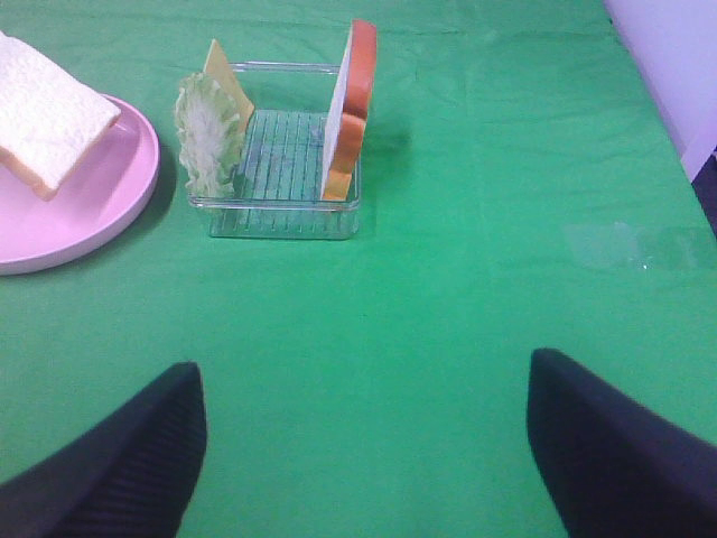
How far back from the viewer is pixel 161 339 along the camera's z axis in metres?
0.40

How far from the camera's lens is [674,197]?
509 mm

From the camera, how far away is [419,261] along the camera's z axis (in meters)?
0.45

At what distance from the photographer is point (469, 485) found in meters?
0.34

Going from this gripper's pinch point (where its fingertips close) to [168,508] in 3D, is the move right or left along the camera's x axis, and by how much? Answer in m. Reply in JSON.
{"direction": "left", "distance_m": 0.033}

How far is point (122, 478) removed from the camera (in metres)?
0.08

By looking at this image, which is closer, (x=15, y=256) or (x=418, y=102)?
(x=15, y=256)

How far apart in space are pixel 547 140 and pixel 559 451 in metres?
0.49

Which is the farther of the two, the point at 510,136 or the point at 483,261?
the point at 510,136

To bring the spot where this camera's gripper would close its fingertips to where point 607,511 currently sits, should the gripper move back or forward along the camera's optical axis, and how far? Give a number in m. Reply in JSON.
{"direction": "back", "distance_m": 0.032}

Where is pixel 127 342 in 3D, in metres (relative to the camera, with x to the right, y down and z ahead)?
(-0.161, 0.066, 0.393)

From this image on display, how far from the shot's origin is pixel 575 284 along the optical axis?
44.1 cm

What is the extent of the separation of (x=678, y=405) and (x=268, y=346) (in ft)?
0.92

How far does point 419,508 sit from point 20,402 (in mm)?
260

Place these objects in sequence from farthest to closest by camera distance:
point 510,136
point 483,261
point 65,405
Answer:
point 510,136 > point 483,261 > point 65,405

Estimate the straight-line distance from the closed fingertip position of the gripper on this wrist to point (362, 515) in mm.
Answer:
240

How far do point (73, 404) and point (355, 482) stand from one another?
187mm

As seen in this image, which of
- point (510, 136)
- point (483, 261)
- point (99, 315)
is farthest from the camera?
point (510, 136)

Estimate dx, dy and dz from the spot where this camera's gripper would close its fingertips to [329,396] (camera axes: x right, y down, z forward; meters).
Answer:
(-0.019, 0.067, 0.252)

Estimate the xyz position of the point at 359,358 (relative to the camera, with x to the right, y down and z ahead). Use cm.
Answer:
(0.0, 7.7, 39.1)

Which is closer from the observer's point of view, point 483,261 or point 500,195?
point 483,261

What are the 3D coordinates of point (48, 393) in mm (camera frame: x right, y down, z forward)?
(-201, 95, 367)

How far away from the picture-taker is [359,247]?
456 mm

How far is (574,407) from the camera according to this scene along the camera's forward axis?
0.10 meters

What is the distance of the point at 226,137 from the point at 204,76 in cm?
5.9

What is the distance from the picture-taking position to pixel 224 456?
13.57 inches

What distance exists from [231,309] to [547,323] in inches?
9.21
